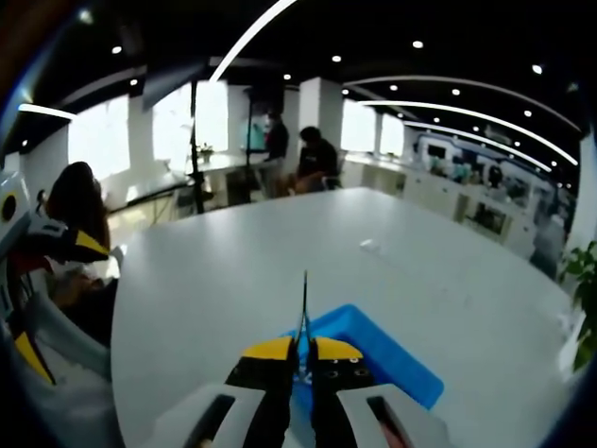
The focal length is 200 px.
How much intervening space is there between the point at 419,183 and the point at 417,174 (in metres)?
0.17

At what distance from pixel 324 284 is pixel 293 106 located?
13.956 feet

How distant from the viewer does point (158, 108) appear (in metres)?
2.51

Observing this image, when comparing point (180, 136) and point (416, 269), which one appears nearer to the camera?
point (416, 269)

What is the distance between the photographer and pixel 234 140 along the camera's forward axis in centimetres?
366.0

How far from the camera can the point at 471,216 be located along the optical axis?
265.4 cm

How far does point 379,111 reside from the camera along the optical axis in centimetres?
446.5

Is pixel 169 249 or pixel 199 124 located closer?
pixel 169 249

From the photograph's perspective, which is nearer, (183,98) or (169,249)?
(169,249)

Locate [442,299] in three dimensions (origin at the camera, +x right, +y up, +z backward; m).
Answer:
(0.293, -0.147, -0.310)

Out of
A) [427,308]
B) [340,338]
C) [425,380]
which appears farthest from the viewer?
[427,308]

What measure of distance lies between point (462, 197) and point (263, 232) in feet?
8.07

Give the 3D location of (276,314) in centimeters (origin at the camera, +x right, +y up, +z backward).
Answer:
(-3.6, -14.2, -29.3)

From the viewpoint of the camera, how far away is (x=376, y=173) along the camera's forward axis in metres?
2.99

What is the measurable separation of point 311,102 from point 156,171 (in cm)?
310.8

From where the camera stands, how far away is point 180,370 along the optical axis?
0.18 metres

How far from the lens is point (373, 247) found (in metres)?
0.50

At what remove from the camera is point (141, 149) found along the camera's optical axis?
2.64 m

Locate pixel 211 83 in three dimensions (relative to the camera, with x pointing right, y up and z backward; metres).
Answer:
(-1.674, 2.736, -2.906)

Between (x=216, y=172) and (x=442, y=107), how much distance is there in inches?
179.81

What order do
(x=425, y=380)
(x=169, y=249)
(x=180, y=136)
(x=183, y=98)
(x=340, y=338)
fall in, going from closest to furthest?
(x=425, y=380) < (x=340, y=338) < (x=169, y=249) < (x=180, y=136) < (x=183, y=98)

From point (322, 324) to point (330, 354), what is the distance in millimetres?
165

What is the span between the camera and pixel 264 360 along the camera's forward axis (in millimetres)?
72
